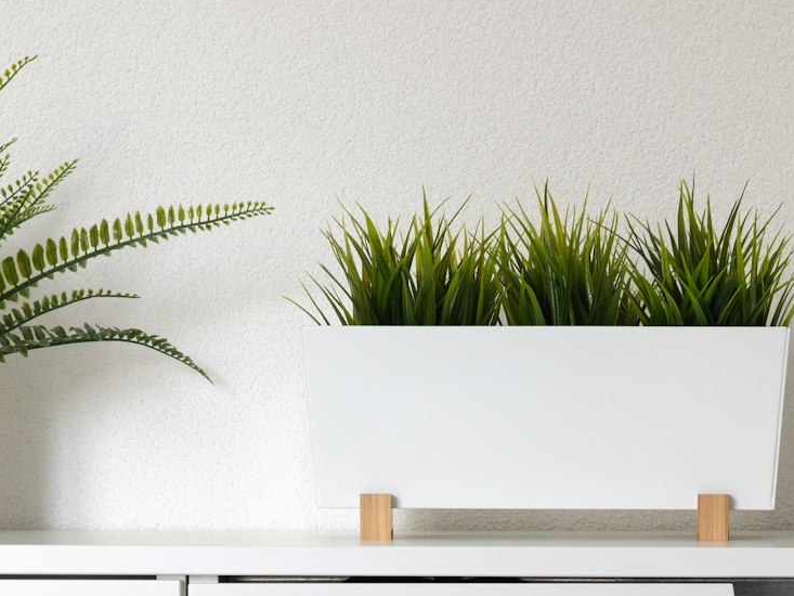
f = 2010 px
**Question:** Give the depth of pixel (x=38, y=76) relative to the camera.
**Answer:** It's 1.49m away.

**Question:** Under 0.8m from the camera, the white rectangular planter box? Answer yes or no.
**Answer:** No.

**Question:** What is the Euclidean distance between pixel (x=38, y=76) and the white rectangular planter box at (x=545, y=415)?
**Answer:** My estimate is 0.49m.

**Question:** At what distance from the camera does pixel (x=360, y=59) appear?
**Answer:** Close to 1.49m.

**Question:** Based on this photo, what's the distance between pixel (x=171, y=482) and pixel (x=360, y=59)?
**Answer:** ~0.34m

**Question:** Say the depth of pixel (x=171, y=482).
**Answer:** Looks like 1.49m.

